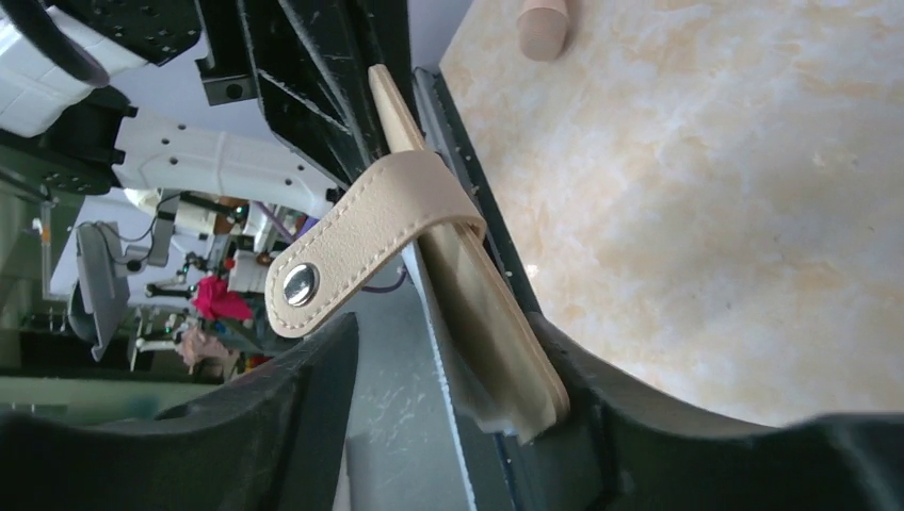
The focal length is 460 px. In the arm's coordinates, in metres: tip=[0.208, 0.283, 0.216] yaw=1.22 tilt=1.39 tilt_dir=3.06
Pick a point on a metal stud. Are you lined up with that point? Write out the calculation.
Metal stud: at (303, 279)
Where the gripper would land, going straight down: (744, 372)
Offset right in the image ~ 0.027 m (as if seen from straight overhead; perspective puts the point's pixel left of the landing spot)
Offset up in the image ~ -0.004 m
Image right, in the arm's axes = (cos(yaw), sin(yaw)) = (cos(1.22), sin(1.22)) = (0.344, 0.939)
Image up, in the arm's axes = (-sin(yaw), cos(yaw)) = (-0.939, 0.344)
Move = offset right * image right + offset up * image up = 0.027 * (0.344, 0.939) + (-0.004) * (-0.939, 0.344) = (0.013, 0.024) m
Goal = tip + move = (0.208, 0.283) + (0.013, 0.024) = (0.221, 0.307) m
Distance to move = sqrt(0.013**2 + 0.024**2) = 0.027 m
Lined up (within 0.02 m)? 0.027 >= 0.02, so no
